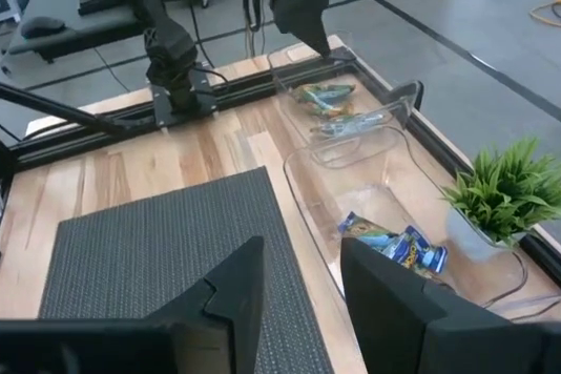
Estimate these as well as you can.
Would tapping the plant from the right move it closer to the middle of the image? yes
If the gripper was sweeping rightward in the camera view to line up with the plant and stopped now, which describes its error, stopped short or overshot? stopped short
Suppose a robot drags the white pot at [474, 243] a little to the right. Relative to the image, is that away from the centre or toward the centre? away from the centre
